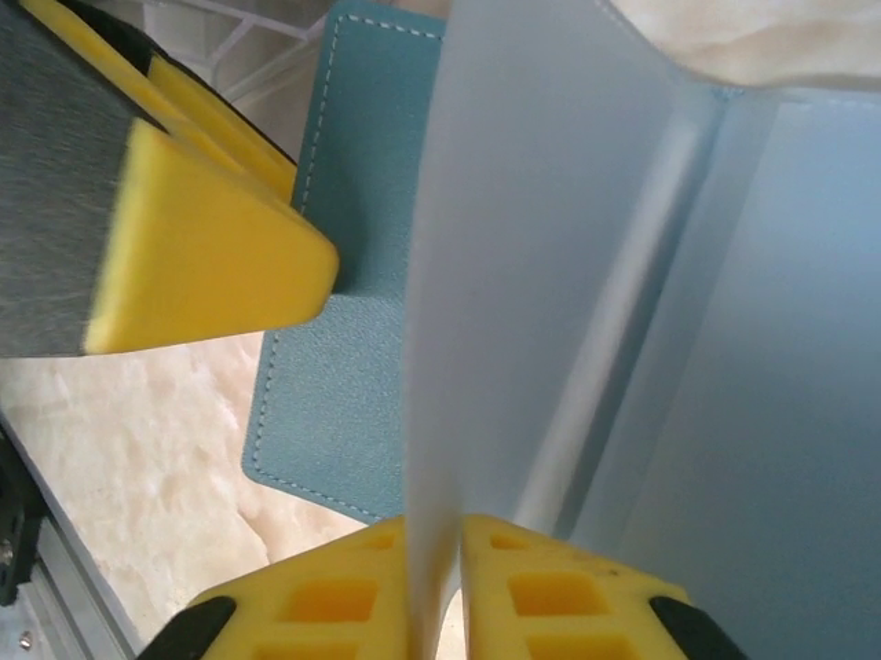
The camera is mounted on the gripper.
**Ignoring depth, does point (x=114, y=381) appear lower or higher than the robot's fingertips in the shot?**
In the shot, point (x=114, y=381) appears higher than the robot's fingertips.

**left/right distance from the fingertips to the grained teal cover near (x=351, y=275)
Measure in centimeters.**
1.9 centimeters left or so.

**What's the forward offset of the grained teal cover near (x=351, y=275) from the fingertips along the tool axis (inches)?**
The grained teal cover near (x=351, y=275): 1.5 inches.

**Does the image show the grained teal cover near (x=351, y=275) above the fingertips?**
Yes.

